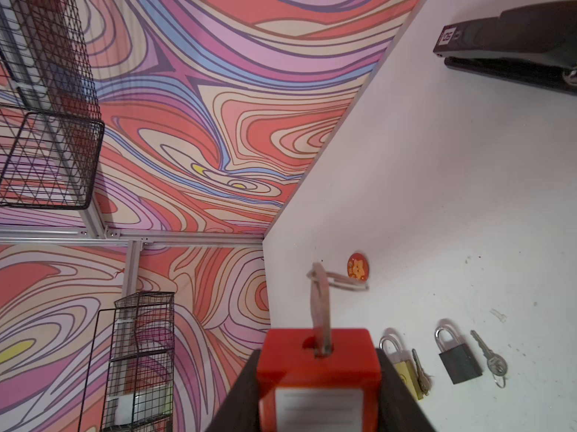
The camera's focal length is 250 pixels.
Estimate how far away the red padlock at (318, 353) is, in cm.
8.2
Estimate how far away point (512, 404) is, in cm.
22.1
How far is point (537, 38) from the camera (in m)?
0.165
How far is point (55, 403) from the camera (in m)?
0.540
